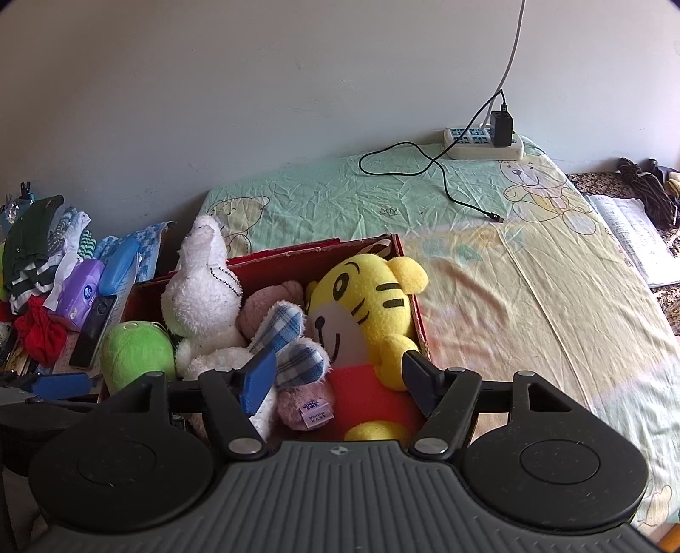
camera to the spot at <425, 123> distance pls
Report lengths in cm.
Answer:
60.8 centimetres
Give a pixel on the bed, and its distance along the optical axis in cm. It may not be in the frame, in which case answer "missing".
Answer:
<531, 272>, 37.8 centimetres
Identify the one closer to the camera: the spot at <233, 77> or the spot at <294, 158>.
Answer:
The spot at <233, 77>
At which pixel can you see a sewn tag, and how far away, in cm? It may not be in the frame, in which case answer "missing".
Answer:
<315, 415>, 20.0 centimetres
